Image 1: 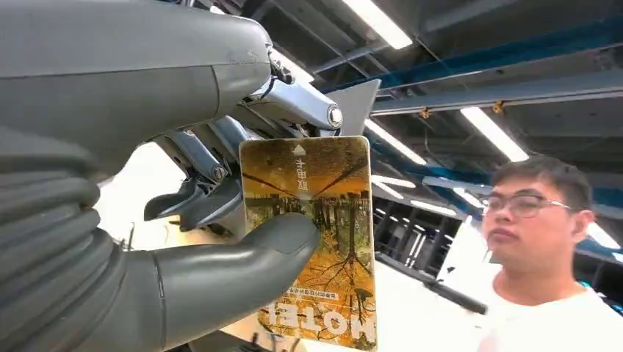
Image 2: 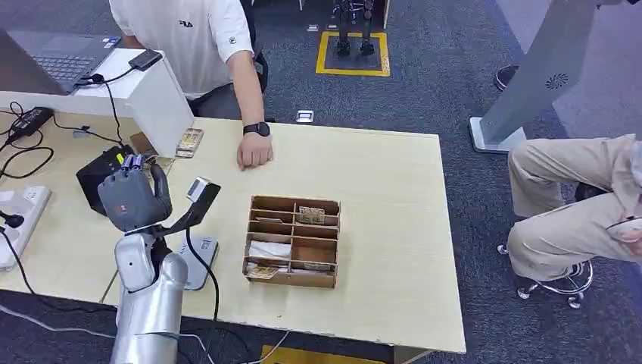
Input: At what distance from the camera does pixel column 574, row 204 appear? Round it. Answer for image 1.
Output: 0.54 m
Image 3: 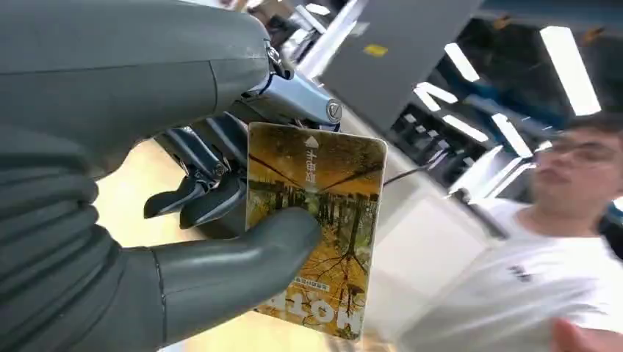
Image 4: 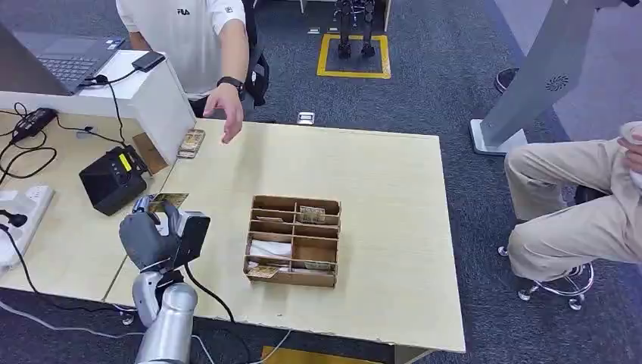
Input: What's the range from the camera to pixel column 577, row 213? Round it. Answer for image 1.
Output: 0.54 m
